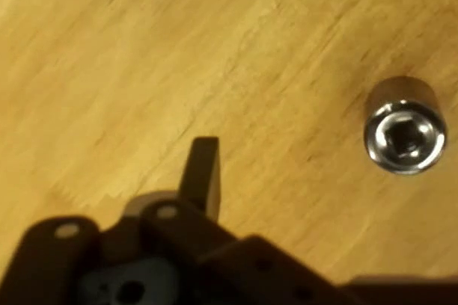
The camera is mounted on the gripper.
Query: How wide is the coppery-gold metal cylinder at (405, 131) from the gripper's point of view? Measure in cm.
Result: Something like 2.7cm.
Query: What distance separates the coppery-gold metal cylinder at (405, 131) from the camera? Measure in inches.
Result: Estimated at 7.5in.
